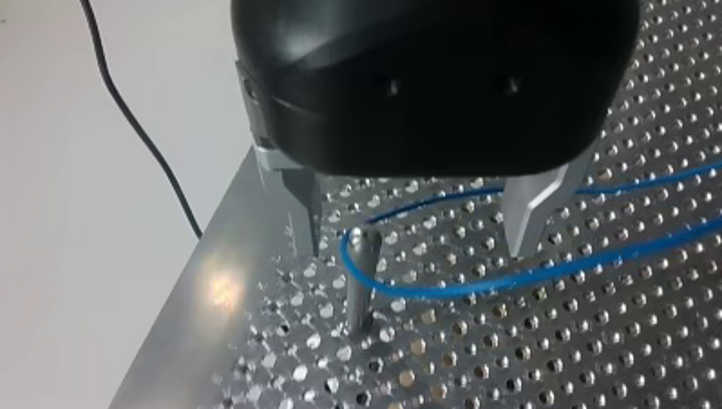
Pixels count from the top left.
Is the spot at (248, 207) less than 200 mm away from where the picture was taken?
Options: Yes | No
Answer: No
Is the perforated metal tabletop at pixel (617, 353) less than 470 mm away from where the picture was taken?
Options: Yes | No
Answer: Yes
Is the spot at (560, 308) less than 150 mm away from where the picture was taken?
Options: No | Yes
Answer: No
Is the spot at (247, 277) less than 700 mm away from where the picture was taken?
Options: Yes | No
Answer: Yes
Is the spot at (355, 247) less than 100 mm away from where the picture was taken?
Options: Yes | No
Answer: No
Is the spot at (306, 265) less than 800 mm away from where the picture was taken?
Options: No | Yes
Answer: Yes
